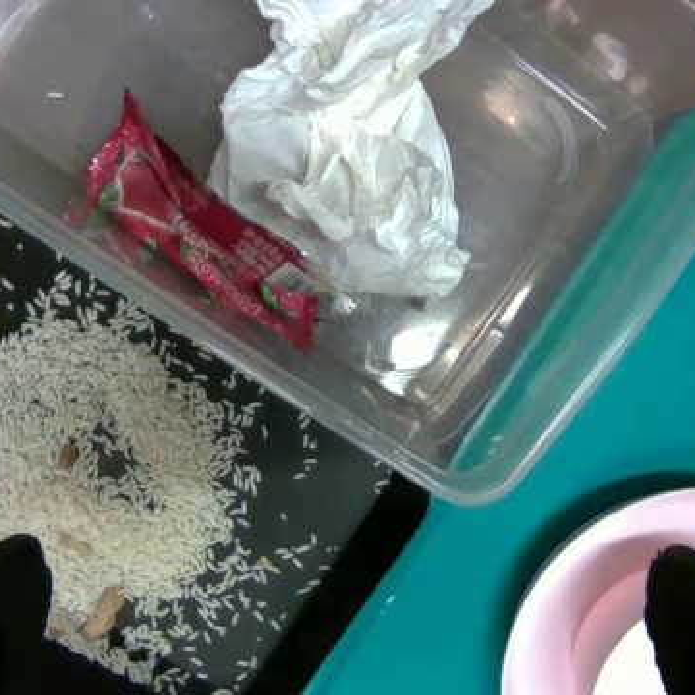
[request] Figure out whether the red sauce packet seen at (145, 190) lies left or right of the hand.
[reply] left
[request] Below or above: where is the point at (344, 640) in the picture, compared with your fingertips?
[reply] below
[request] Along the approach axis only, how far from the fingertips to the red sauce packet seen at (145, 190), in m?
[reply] 0.188 m
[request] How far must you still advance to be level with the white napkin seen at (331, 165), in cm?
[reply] 18.9 cm
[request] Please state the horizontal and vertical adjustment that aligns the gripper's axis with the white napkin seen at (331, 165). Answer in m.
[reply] 0.008 m left and 0.028 m up
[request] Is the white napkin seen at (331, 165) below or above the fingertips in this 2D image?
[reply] above
